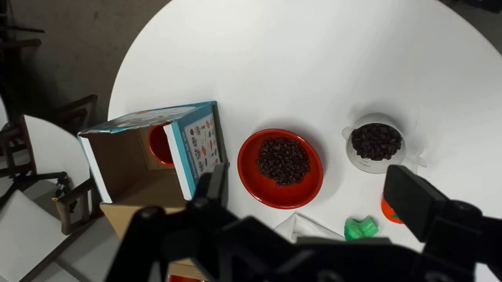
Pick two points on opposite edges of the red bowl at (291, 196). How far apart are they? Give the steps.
True size: about 16.5 cm
Edges: (240, 149), (319, 188)
Size in pixels = sqrt((319 - 240)^2 + (188 - 149)^2) = 88 px
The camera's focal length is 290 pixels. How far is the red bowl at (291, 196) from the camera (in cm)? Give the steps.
Depth = focal length * true size / size in pixels = 290 * 16.5 / 88 = 54.4 cm
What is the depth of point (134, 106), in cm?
69.0
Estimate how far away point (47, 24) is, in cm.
175.2
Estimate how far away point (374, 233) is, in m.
0.545
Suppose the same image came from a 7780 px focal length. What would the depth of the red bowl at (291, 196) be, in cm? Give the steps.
Depth = focal length * true size / size in pixels = 7780 * 16.5 / 88 = 1458.8 cm
